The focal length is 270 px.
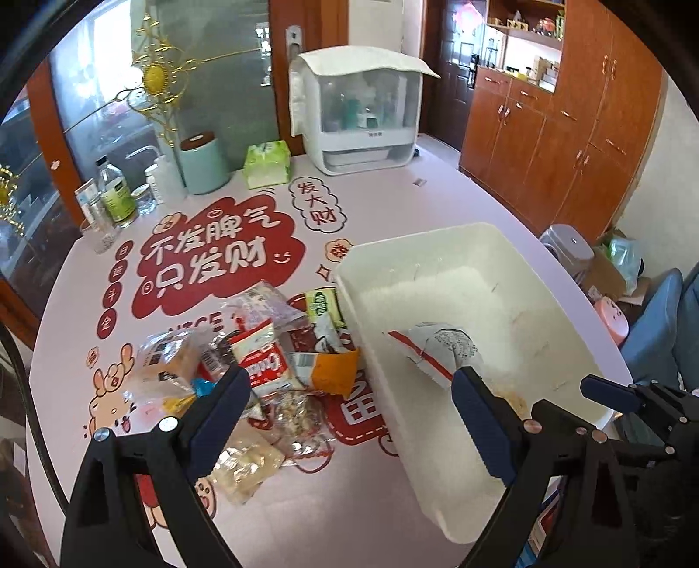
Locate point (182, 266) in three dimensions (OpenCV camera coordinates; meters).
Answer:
(-0.288, -0.052, 0.403)

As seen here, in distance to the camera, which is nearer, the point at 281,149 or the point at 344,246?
the point at 344,246

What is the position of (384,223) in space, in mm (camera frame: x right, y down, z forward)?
(65, -129, 467)

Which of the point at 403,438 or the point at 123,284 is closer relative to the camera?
the point at 403,438

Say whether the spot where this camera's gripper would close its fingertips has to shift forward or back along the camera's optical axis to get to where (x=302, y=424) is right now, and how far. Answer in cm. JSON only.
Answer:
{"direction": "forward", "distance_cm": 10.6}

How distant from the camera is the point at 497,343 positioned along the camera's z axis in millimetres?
318

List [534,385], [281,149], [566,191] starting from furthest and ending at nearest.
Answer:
[566,191]
[281,149]
[534,385]

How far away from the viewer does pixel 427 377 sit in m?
0.294

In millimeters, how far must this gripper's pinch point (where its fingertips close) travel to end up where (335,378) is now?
130

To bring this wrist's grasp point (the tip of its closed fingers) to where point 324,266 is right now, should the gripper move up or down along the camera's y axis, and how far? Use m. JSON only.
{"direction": "up", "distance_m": 0.080}

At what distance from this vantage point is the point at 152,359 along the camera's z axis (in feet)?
0.774

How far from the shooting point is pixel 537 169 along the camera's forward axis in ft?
4.376

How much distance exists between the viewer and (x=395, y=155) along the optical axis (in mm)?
590

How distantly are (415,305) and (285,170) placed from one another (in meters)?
0.409

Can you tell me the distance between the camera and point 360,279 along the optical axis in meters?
0.340

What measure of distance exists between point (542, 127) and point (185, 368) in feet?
6.738

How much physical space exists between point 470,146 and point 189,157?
213.5cm

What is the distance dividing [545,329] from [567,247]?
1.074 metres

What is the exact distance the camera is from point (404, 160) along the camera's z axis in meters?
0.601

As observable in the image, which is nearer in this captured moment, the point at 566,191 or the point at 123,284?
the point at 123,284

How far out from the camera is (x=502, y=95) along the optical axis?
127.6 centimetres

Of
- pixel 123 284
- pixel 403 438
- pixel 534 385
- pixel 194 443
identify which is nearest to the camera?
pixel 194 443

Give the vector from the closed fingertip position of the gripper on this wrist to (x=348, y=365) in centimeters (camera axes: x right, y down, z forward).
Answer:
(0.1, 3.3, 12.8)

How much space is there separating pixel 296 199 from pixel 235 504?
0.523m

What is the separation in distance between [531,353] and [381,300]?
0.745ft

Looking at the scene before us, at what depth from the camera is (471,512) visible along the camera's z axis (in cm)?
18.9

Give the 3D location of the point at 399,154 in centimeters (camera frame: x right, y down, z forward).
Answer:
(12.7, -35.0, 58.8)
